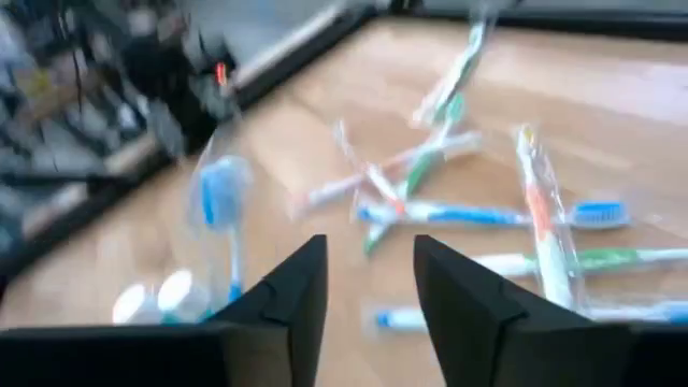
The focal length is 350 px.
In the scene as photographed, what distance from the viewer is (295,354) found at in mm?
61

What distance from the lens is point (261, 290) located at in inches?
2.70

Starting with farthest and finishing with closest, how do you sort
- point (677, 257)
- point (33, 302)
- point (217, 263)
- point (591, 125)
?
point (33, 302), point (217, 263), point (591, 125), point (677, 257)

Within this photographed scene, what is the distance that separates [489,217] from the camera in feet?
0.844

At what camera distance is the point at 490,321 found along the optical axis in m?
0.063

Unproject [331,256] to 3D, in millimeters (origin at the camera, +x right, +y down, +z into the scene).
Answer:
(-9, 56, 297)

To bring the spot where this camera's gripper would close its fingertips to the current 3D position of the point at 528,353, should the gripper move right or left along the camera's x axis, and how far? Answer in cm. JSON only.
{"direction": "right", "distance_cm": 1.8}

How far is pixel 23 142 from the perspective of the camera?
147.7cm

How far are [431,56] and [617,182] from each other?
0.284 meters

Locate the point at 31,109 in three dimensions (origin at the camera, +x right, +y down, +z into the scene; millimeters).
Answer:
(-1266, -332, 1409)

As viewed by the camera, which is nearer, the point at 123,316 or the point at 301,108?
the point at 123,316

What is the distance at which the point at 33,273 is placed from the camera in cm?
47.8

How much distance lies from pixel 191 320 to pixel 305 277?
15.9 cm

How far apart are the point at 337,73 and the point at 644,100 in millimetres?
372

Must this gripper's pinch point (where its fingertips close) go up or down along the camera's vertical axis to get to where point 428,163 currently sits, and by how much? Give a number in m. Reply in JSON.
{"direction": "up", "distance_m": 0.043}

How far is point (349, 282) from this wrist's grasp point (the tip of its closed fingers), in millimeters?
171

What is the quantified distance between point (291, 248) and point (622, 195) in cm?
25.7

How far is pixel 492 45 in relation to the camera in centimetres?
41.7

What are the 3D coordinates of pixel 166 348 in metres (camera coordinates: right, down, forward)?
(-0.017, 0.016, 0.034)

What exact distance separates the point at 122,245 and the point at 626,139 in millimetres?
536

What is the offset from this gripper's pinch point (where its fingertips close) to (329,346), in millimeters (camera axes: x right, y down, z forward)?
(-19, 90, 134)

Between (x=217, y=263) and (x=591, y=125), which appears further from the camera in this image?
(x=217, y=263)

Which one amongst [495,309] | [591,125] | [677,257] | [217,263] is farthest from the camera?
[217,263]

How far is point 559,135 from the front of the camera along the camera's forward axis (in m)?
0.289

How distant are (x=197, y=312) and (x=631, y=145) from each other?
32.2 cm

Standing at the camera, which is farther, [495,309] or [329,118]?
[329,118]

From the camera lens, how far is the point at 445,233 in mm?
268
